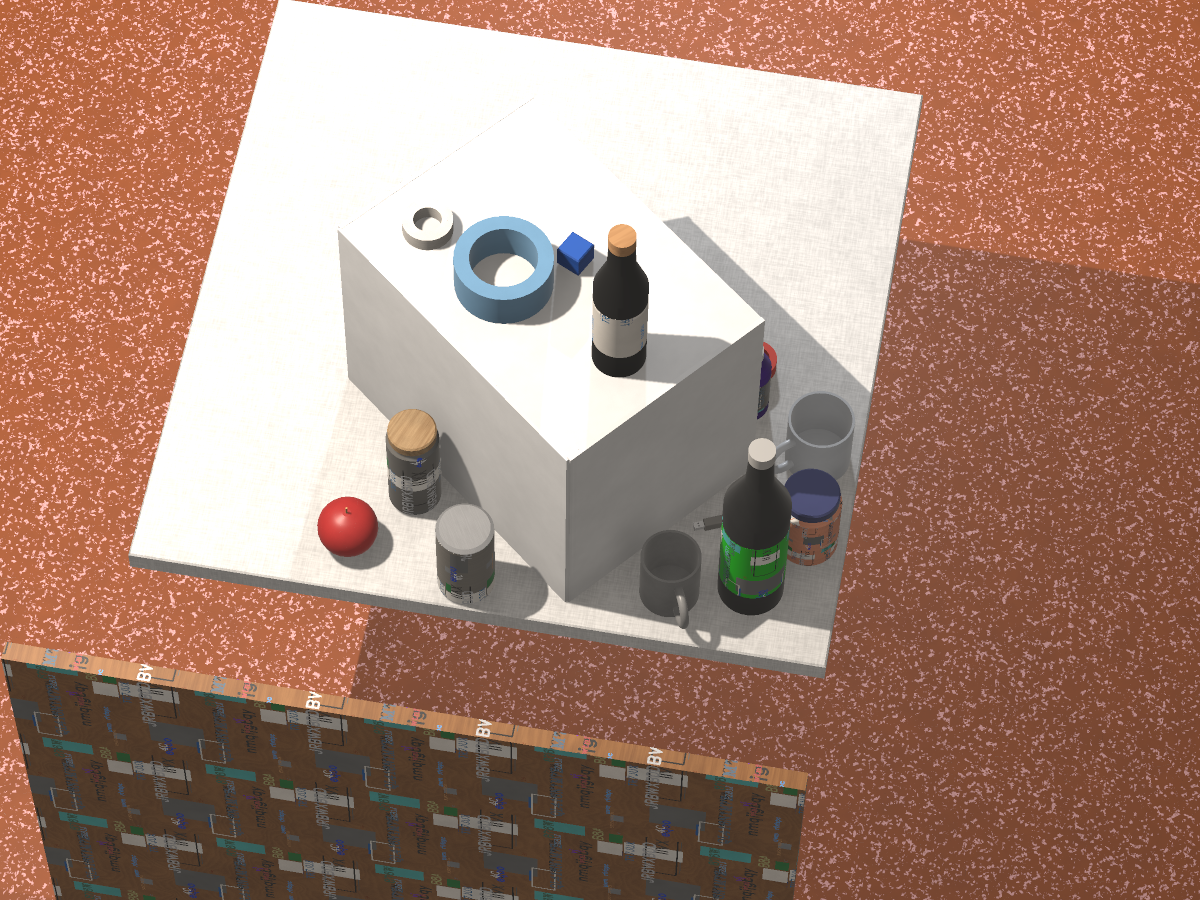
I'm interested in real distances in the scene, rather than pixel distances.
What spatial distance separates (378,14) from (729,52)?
95.5 centimetres

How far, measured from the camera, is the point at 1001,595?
18.562 feet

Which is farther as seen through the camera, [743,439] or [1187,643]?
[1187,643]

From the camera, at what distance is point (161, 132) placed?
6.03m

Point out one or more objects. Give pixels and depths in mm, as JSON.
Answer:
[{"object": "can", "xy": [465, 553], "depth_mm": 4745}]

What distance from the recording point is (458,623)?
18.458 ft

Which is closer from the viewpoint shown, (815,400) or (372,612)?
(815,400)

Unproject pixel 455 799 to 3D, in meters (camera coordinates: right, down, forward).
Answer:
(-0.150, 0.363, 4.424)

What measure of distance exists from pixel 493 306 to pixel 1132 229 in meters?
1.58

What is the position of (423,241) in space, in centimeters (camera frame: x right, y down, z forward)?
(-19.5, -23.0, 470.8)

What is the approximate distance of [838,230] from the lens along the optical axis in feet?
16.80

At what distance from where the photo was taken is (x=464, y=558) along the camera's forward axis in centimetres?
475.3

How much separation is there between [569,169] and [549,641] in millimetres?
1008

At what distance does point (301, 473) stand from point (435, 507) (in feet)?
0.53

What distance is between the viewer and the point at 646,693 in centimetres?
557.5

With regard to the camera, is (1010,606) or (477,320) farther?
(1010,606)

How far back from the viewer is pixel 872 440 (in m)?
5.78

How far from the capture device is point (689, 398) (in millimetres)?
4685
